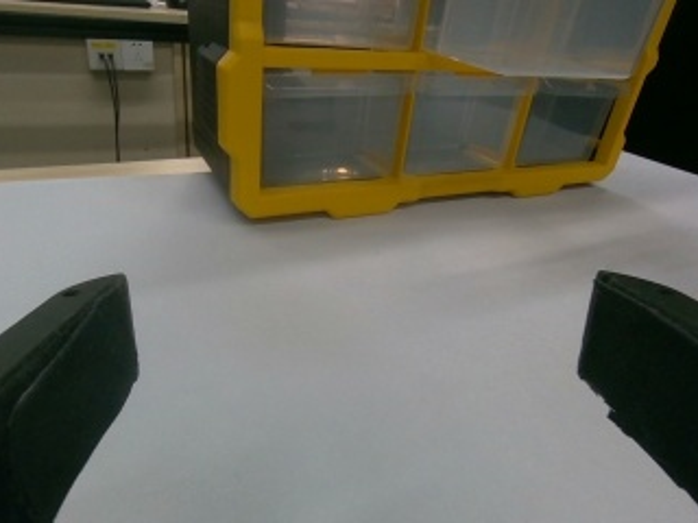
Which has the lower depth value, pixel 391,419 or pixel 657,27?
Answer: pixel 391,419
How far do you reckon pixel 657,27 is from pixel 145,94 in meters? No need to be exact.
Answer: 1.67 m
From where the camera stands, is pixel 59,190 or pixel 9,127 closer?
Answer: pixel 59,190
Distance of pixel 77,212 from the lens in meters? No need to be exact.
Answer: 0.32 m
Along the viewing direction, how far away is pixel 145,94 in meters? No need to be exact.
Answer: 1.69 m
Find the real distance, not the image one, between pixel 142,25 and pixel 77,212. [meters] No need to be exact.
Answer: 1.48 m
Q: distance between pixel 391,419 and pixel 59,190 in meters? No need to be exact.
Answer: 0.31 m
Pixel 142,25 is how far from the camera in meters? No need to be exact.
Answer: 1.50 m
